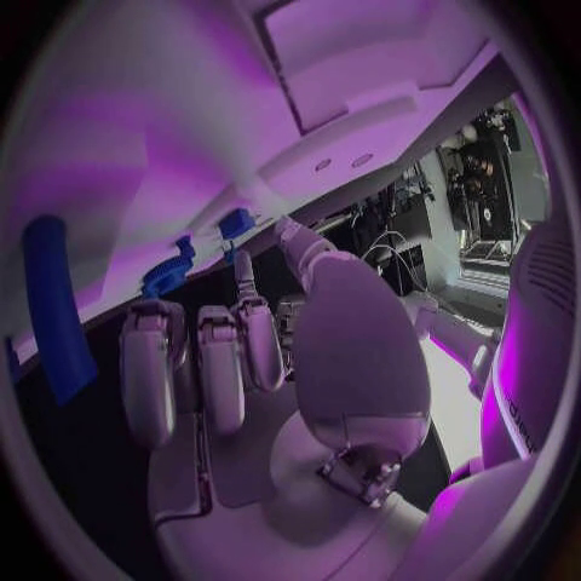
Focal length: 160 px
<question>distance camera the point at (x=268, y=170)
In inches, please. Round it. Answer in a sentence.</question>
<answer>In camera coordinates, the point at (x=268, y=170) has a depth of 4 inches.</answer>
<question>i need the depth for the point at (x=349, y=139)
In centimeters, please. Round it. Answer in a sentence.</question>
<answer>Looking through the camera, the point at (x=349, y=139) is about 8 centimeters away.</answer>
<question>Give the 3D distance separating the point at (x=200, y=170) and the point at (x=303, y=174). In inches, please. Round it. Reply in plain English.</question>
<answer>Straight-line distance, the point at (x=200, y=170) to the point at (x=303, y=174): 3 inches.</answer>
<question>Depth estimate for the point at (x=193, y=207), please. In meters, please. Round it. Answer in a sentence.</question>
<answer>The point at (x=193, y=207) lies at roughly 0.09 meters from the camera.</answer>
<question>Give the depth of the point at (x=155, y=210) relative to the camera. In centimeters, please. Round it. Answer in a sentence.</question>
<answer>From the viewpoint of this photo, the point at (x=155, y=210) is 7 centimeters away.</answer>
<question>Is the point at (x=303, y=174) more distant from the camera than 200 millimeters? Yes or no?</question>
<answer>no</answer>
